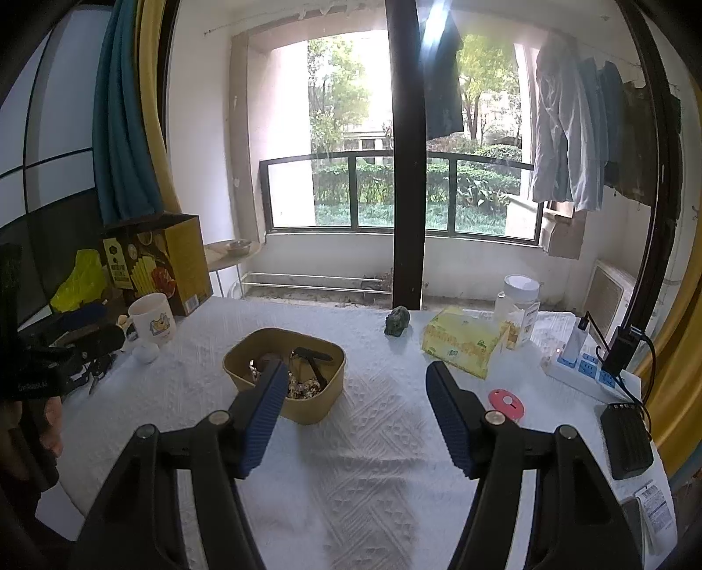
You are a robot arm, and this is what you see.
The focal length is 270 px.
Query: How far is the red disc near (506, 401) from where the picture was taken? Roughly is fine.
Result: about 30 cm
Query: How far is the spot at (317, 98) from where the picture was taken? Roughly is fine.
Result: about 170 cm
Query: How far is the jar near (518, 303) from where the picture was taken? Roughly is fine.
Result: about 37 cm
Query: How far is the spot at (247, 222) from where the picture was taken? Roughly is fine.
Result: about 207 cm
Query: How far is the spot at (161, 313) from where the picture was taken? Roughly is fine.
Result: about 44 cm
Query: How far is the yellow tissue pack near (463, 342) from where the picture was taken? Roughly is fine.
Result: about 37 cm
